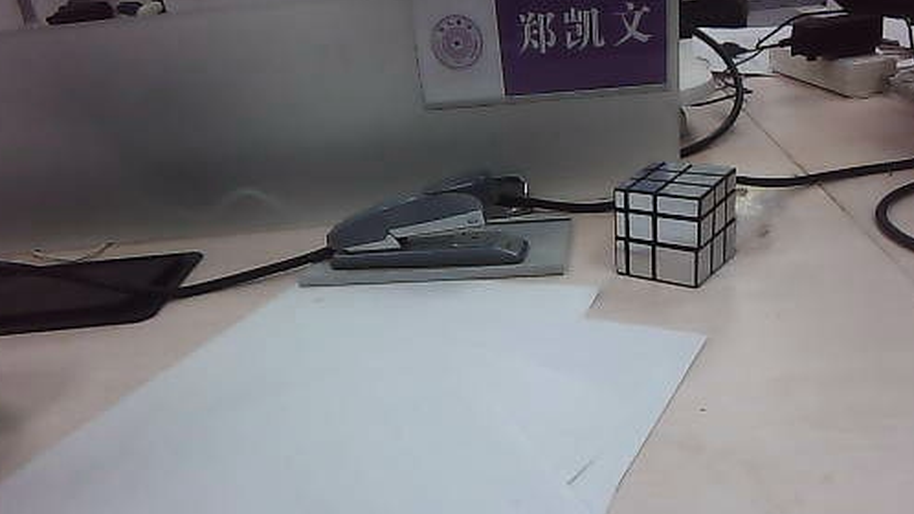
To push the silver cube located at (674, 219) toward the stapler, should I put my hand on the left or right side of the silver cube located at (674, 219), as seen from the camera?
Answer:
right
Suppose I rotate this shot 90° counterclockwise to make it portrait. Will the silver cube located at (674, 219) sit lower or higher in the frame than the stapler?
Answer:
higher
